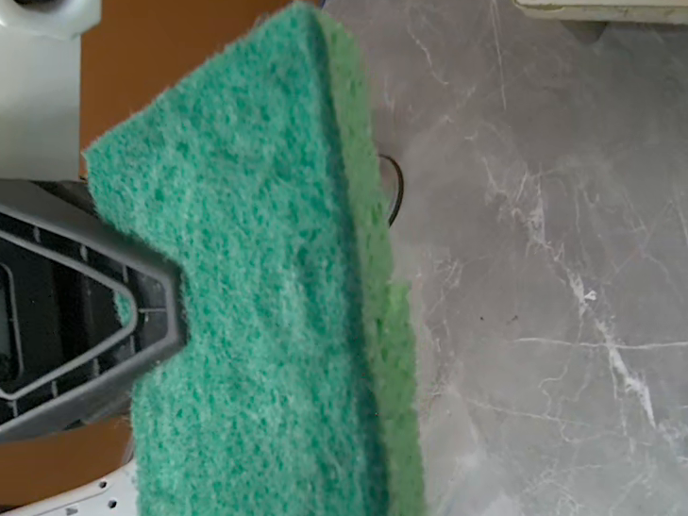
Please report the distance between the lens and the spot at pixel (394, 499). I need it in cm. About 9.5 cm.
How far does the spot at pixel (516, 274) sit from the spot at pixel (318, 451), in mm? Straight line: 382 mm.
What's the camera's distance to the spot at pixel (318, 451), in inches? 4.0 in or so.
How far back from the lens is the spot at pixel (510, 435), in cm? 43.2 cm from the camera.
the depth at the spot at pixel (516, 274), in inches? I'd say 18.2 in.
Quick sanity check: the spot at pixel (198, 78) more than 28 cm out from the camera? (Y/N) N
